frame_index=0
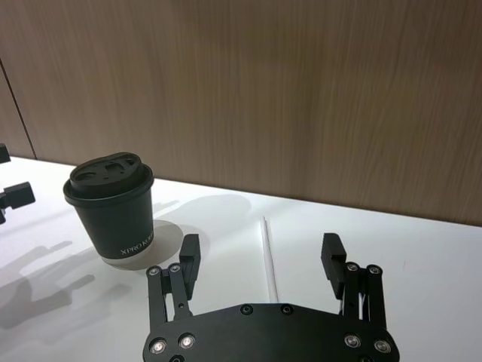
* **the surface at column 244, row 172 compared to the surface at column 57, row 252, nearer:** The surface at column 57, row 252
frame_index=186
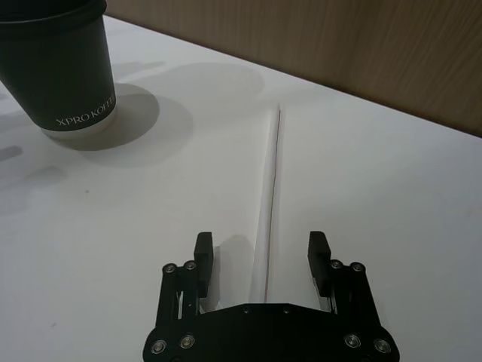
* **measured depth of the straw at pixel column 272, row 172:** 233 mm
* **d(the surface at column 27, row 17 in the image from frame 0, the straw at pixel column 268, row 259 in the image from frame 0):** 522 mm
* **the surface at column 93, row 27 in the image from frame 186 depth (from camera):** 189 mm
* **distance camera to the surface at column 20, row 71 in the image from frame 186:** 182 mm
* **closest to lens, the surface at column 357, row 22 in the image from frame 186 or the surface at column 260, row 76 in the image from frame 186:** The surface at column 357, row 22 in the image from frame 186
